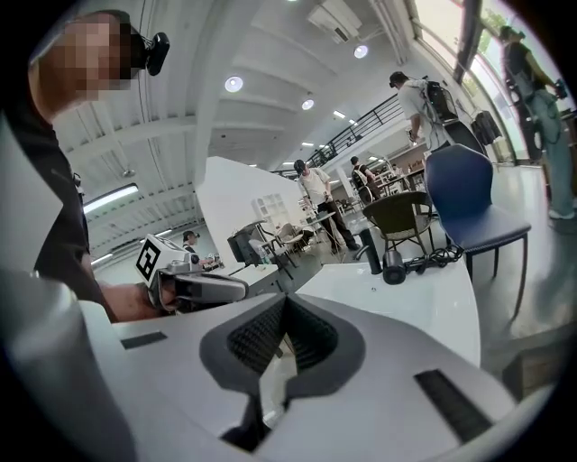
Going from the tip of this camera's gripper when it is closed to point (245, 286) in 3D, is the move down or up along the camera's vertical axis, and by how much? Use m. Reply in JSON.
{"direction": "down", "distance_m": 0.033}

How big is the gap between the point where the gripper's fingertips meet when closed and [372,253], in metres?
0.45

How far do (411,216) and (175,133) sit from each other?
8.856ft

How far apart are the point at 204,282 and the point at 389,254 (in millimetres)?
514

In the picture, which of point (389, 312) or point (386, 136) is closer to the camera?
point (389, 312)

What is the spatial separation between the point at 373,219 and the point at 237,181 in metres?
3.50

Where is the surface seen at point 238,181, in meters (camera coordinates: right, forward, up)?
(-1.380, 3.530, 1.282)

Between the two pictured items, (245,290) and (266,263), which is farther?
(266,263)

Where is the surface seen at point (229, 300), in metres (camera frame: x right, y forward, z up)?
(-0.083, 0.169, -0.101)

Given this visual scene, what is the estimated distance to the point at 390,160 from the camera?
4.89 metres

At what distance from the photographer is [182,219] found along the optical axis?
384.2cm

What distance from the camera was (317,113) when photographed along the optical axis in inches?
184.62

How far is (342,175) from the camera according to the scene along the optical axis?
5435 mm

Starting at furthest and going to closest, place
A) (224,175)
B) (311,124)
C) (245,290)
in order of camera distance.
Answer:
(311,124) → (224,175) → (245,290)

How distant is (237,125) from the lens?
4.49 meters

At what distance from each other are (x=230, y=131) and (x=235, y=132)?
0.793 feet

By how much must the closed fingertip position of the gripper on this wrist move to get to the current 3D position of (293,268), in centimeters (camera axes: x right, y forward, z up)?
(9.8, 231.1, -68.0)

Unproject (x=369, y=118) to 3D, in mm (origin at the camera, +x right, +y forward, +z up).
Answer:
(3156, 4002, 4286)

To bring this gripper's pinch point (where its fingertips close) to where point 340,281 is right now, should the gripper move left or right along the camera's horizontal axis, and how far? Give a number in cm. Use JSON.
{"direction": "right", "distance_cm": 22.7}

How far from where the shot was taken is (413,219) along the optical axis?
2.245 ft

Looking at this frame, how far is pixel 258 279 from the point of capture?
1.02 m

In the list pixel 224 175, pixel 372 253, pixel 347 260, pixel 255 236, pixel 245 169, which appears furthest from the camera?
pixel 245 169

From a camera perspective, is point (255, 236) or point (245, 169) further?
point (245, 169)

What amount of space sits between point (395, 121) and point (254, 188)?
5.45 meters

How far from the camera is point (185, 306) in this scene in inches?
6.02

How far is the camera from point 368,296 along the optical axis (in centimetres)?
37.4

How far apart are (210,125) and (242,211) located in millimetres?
2120
